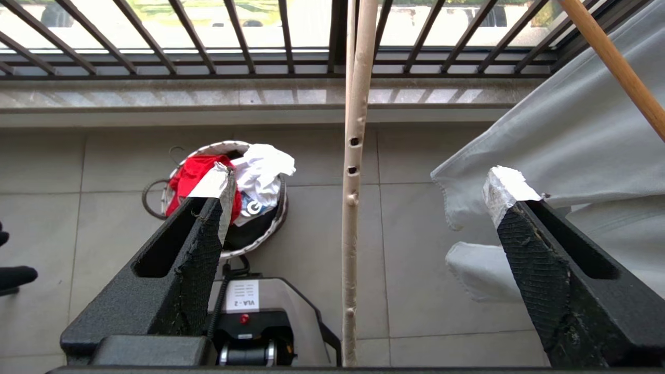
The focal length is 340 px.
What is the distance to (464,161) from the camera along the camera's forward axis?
768 mm

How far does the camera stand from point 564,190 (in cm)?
50.7

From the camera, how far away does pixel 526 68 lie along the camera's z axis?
1.13 metres

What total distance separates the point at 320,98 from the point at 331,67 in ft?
0.35

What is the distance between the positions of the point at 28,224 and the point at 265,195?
3.383 feet

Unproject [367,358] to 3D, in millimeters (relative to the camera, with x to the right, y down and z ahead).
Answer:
(122, 646, 1278)

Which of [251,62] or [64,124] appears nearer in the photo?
[251,62]

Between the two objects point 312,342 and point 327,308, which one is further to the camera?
point 327,308

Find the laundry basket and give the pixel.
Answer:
[172, 187]

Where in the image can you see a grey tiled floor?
(78,172)

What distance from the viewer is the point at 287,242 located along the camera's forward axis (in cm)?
131.6

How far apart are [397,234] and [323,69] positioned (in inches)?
26.42

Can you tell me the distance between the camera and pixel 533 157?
0.59 m

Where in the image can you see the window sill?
[156, 98]

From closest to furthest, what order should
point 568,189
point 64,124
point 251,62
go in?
point 568,189 → point 251,62 → point 64,124

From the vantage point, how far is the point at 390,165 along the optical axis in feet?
4.44

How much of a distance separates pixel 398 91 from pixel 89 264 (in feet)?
4.31

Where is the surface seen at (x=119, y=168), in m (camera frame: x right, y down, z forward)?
(-0.855, -0.074, 1.338)

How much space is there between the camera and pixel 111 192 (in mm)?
1325

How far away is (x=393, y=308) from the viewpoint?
1302 millimetres
